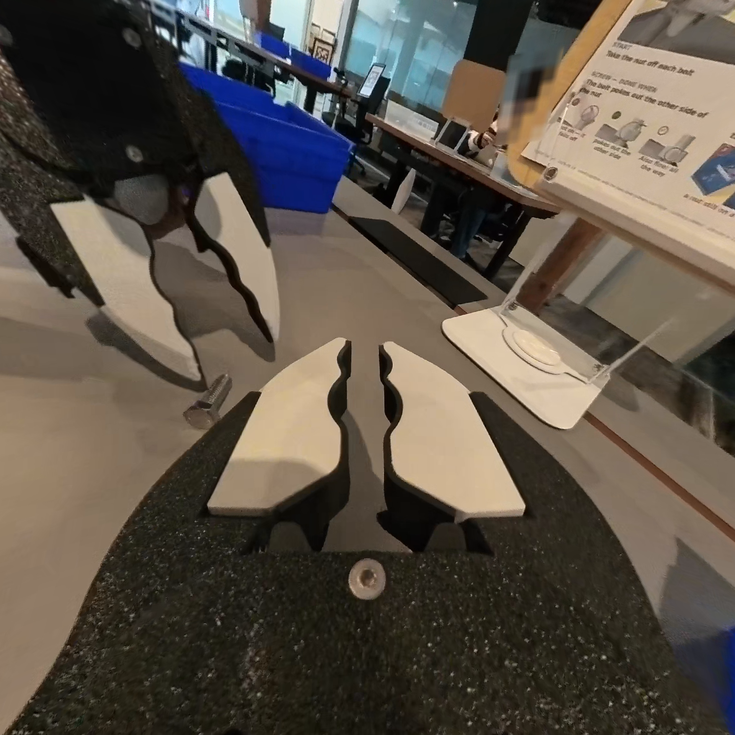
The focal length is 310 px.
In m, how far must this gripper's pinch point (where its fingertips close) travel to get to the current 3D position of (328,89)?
3.598

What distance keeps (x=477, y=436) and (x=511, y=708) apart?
0.163 feet

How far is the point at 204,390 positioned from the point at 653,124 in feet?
1.391

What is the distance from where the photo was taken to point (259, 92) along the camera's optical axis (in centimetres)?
49.1

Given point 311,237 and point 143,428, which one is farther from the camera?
point 311,237

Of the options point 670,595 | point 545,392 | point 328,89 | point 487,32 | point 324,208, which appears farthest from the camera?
point 328,89

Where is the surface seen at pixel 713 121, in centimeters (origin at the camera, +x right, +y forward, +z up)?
(27.7, 24.7, 19.7)

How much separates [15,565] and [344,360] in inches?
5.61

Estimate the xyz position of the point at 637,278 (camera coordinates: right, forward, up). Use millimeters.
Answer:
(2535, 2891, 831)

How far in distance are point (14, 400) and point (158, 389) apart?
59 millimetres

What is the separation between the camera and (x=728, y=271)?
23.3 cm

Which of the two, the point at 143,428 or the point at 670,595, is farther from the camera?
the point at 670,595

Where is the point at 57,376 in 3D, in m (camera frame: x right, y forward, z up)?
(-0.169, 0.168, -0.005)

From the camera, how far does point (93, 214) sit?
0.419 feet

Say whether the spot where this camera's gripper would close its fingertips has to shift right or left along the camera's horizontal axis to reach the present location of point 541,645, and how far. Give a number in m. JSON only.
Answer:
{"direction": "right", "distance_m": 0.024}

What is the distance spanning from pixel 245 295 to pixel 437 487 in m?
0.158

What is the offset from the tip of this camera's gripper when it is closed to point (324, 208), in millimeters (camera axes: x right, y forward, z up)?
(-67, 340, 239)

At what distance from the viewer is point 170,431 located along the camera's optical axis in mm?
167

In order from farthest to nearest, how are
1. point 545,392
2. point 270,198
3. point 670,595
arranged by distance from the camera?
point 270,198, point 545,392, point 670,595

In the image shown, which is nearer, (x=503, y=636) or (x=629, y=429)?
(x=503, y=636)

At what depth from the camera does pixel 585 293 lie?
124.06 inches

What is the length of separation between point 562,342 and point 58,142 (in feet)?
1.664

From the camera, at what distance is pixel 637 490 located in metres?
0.266

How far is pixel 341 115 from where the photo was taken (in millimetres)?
3618

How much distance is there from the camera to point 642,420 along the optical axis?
36.0 cm

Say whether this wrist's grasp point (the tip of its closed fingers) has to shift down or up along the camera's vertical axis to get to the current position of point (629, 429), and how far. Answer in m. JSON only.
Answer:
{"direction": "down", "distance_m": 0.077}

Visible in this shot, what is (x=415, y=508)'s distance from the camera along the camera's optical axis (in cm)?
6.9
